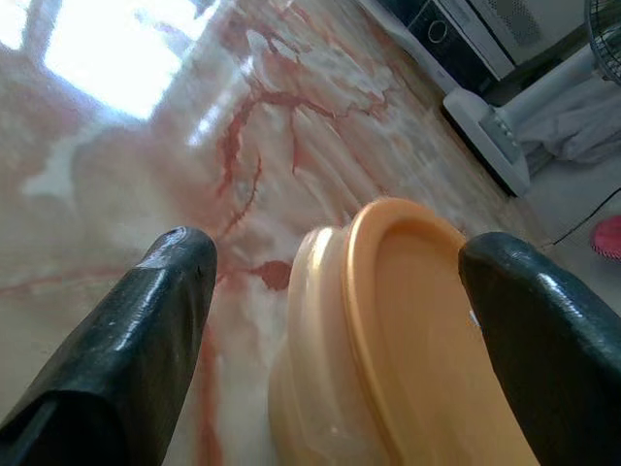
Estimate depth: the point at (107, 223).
It's roughly 4.9 inches from the lens.
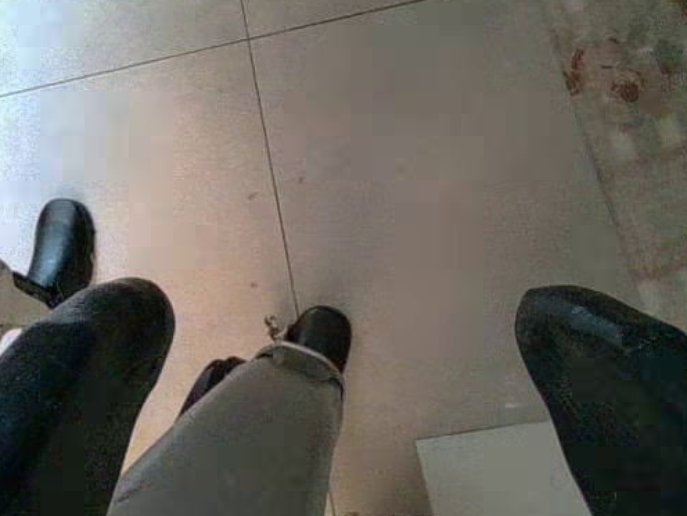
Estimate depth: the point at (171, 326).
It's roughly 4.2 inches from the lens.
